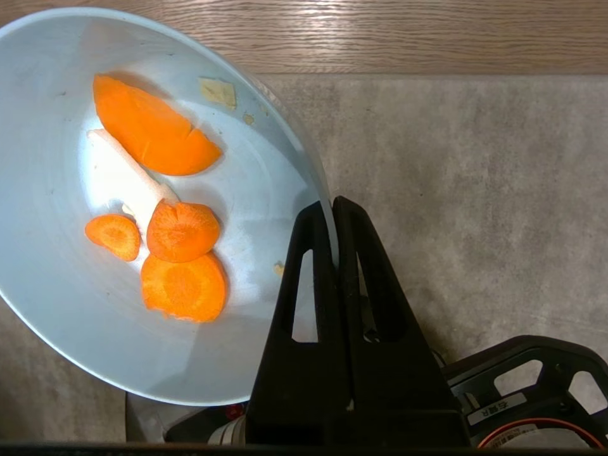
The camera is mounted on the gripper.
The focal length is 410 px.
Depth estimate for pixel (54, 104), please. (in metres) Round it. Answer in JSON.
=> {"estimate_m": 0.13}
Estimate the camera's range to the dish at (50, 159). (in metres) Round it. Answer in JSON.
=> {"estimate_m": 0.14}
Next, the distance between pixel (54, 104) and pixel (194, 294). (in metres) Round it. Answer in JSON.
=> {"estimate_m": 0.08}
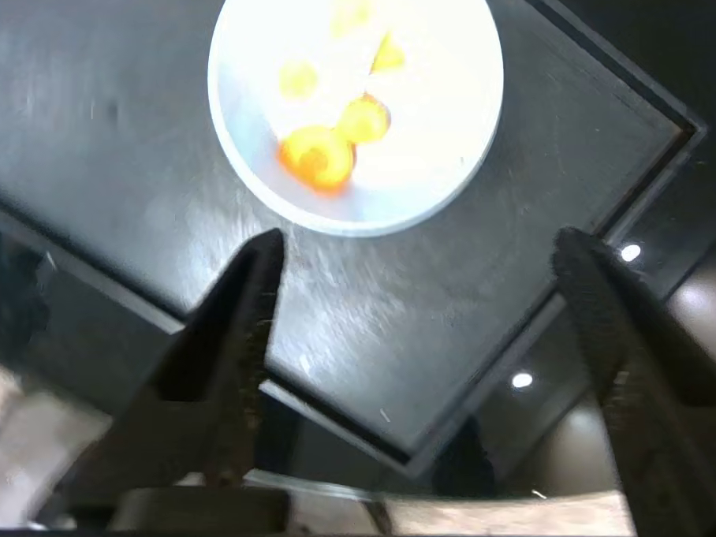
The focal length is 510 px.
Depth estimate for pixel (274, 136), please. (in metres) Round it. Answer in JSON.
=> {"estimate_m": 0.25}
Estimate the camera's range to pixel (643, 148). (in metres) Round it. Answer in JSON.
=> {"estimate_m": 0.25}
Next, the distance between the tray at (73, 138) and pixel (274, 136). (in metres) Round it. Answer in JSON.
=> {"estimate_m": 0.11}
